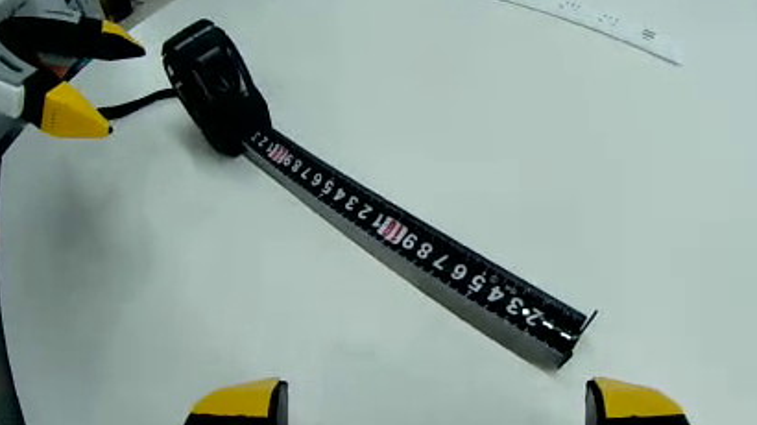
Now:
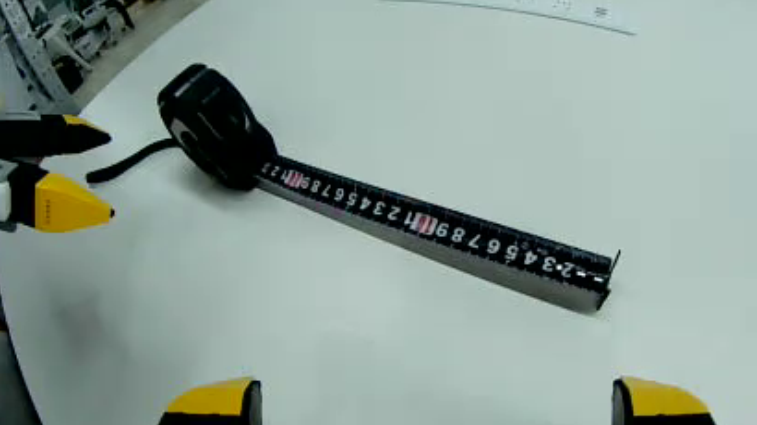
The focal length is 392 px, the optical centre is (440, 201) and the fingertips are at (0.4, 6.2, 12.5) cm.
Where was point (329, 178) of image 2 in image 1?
[311, 160]
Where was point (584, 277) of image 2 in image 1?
[550, 330]
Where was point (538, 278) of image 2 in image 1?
[498, 319]
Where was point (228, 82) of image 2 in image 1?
[230, 43]
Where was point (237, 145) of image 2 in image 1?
[227, 108]
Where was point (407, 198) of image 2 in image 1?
[381, 199]
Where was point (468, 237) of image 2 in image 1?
[434, 256]
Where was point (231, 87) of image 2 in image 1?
[232, 49]
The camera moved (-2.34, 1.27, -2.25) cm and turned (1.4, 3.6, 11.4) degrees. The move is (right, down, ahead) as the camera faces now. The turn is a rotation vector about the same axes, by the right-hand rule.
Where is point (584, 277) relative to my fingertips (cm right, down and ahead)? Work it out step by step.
In image 1: (550, 330)
Lens distortion: small
With the camera's turn undone = (550, 330) rotated by (-1.4, -3.6, -11.4) degrees = (549, 317)
Disparity in y = 317 − 277 = 40 px
Pixels from centre = 317 − 201 = 116 px
Depth = (focal length × move down − pixels from centre × move ahead) ÷ disparity = (392 × 1.27 − 116 × (-2.25)) ÷ 40 = (497.84 − (-261)) ÷ 40 = 758.84 ÷ 40 = 19.0 cm
Right of the camera ≈ 7.4 cm
Down from the camera ≈ 3.9 cm
From the fingertips = (right, down, depth) − fingertips = (7.4, 3.9, 19.0) − (0.4, 6.2, 12.5) = (7.0, -2.3, 6.5) cm
Between the fingers? no
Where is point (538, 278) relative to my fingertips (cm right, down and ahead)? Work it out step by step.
In image 1: (498, 319)
Lens distortion: small
With the camera's turn undone = (498, 319) rotated by (-1.4, -3.6, -11.4) degrees = (497, 317)
Disparity in x = 497 − 538 = -41 px
Pixels from centre = 497 − 440 = 57 px
Depth = (focal length × move right − pixels from centre × move ahead) ÷ disparity = (392 × (-2.34) − 57 × (-2.25)) ÷ (-41) = (-917.28 − (-128.25)) ÷ (-41) = -789.03 ÷ (-41) = 19.2 cm
Right of the camera ≈ 5.0 cm
Down from the camera ≈ 3.9 cm
From the fingertips = (right, down, depth) − fingertips = (5.0, 3.9, 19.2) − (0.4, 6.2, 12.5) = (4.6, -2.3, 6.7) cm
Between the fingers? no
